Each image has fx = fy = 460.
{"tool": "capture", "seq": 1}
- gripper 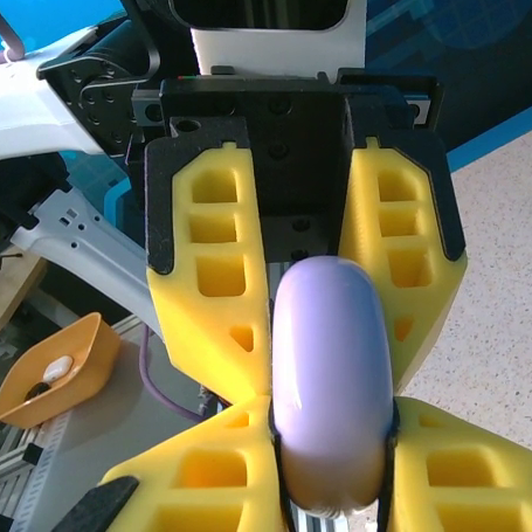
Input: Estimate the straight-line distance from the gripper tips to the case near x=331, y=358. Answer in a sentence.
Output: It's 2.9 centimeters.
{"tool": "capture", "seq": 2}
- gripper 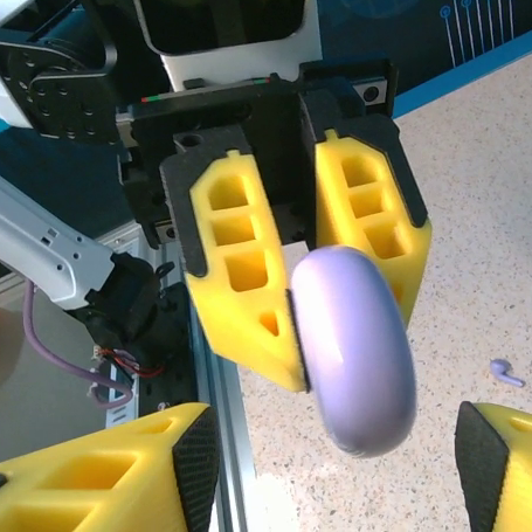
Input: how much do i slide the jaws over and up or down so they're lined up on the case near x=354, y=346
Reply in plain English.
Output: 0.4 centimeters to the right and 1.4 centimeters up, then it's aligned.
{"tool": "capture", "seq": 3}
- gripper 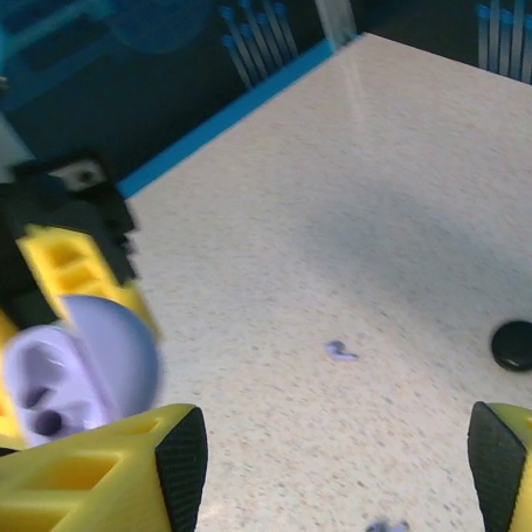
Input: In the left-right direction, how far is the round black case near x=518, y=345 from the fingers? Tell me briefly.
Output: Probably 16.2 centimeters to the right.
